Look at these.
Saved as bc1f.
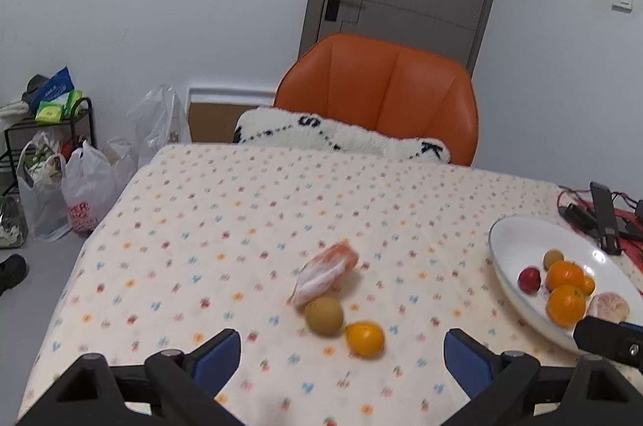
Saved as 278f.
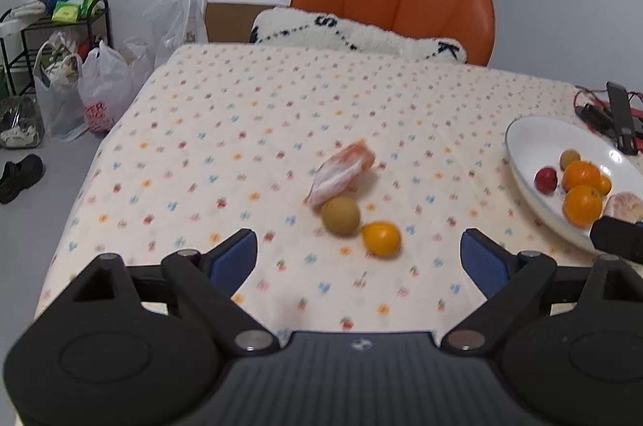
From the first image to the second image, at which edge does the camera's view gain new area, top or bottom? Bottom.
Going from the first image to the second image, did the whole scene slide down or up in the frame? Up.
